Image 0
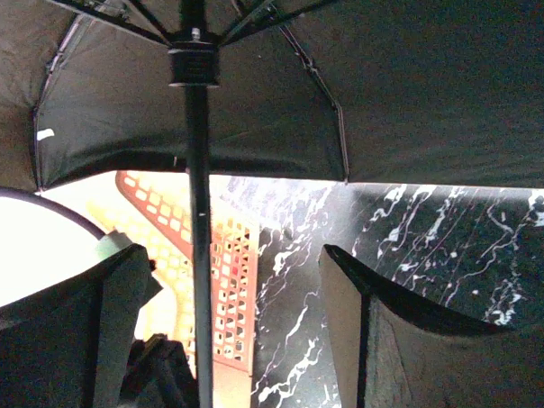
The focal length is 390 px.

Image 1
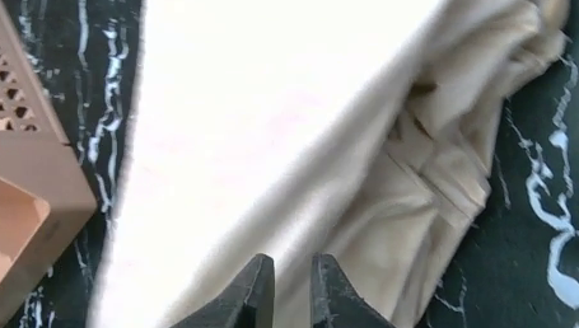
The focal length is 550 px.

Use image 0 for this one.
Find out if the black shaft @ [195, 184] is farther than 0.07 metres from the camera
Yes.
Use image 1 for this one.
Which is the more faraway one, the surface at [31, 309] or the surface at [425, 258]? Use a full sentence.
Out of the surface at [31, 309] and the surface at [425, 258], the one further from the camera is the surface at [31, 309].
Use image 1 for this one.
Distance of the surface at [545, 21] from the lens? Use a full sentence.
In camera coordinates, the surface at [545, 21] has a depth of 0.23 metres.
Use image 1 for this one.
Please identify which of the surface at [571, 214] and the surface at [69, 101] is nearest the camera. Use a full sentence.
Measured from the camera, the closer of the surface at [571, 214] and the surface at [69, 101] is the surface at [571, 214].
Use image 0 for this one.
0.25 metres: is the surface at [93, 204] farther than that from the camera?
Yes.
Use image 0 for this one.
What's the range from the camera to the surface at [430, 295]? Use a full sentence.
The distance from the camera to the surface at [430, 295] is 0.44 metres.
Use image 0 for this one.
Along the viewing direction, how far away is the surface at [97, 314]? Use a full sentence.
The estimated depth of the surface at [97, 314] from the camera is 0.10 metres.
